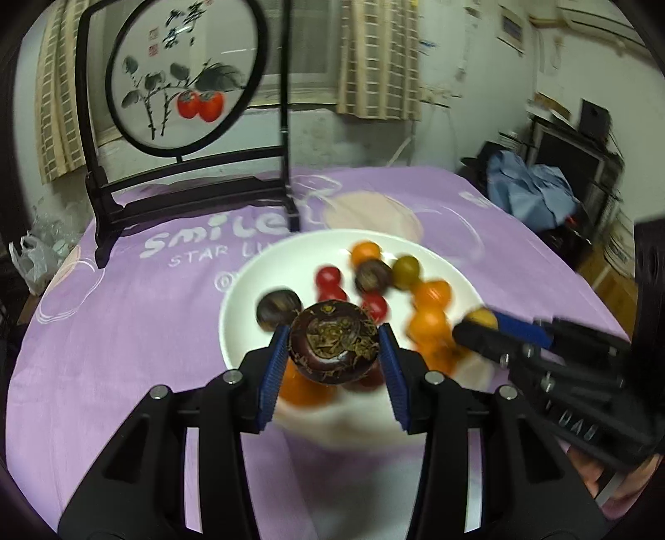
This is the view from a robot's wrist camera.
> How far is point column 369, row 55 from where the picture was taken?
0.607 metres
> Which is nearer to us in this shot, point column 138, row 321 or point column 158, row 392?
Point column 158, row 392
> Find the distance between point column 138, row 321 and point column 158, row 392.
0.226 metres
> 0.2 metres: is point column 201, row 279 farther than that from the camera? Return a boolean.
True
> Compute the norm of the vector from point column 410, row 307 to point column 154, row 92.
0.458 metres
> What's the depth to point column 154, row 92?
0.243 metres
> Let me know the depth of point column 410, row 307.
0.260 metres
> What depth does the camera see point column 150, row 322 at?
0.220 metres
